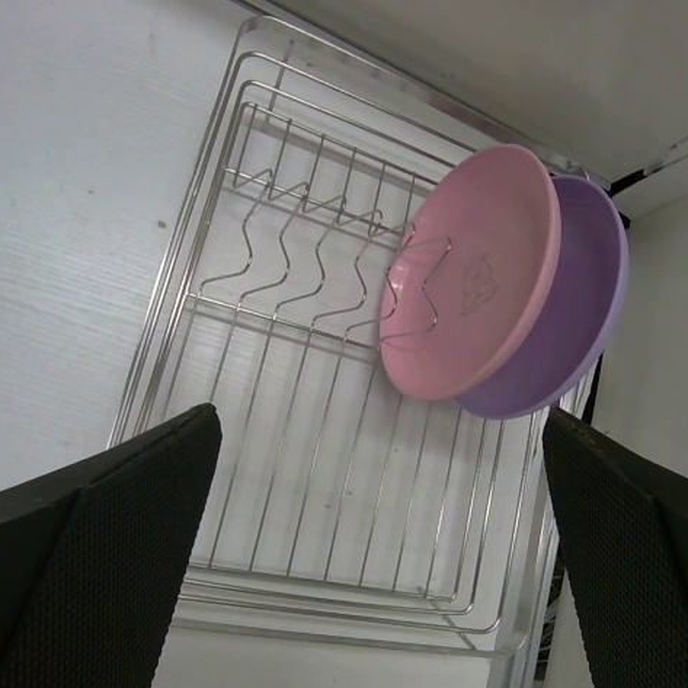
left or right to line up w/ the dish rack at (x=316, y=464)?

left

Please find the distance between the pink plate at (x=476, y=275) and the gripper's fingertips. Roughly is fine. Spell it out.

three hundred four millimetres

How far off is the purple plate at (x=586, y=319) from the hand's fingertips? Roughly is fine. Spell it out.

two hundred seventy millimetres

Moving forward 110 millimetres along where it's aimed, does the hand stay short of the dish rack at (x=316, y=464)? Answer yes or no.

yes

